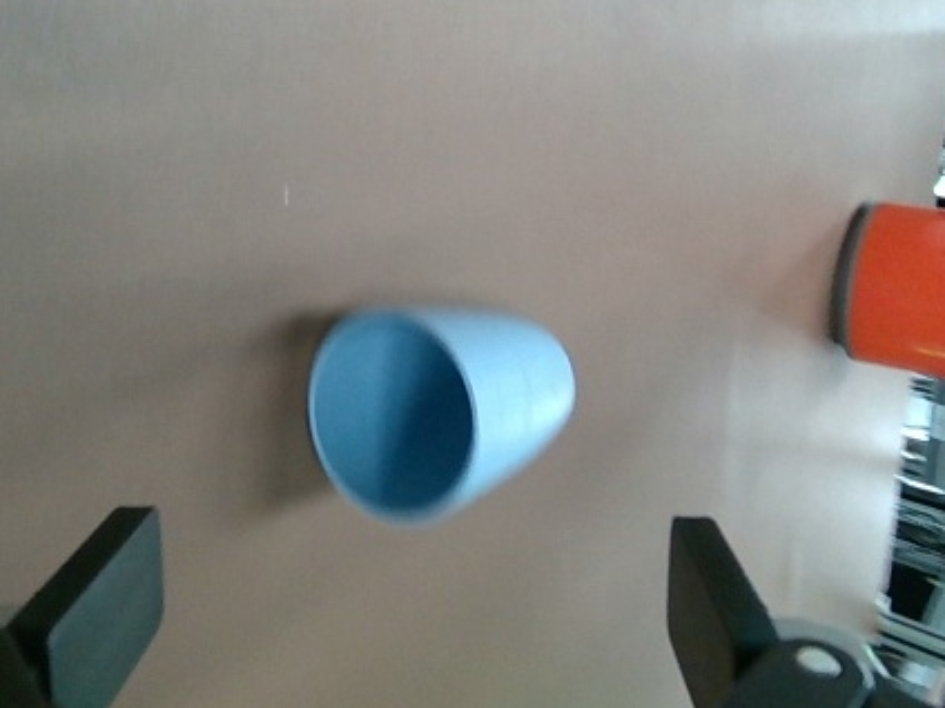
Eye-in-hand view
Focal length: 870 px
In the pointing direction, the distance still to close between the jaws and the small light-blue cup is 208 mm.
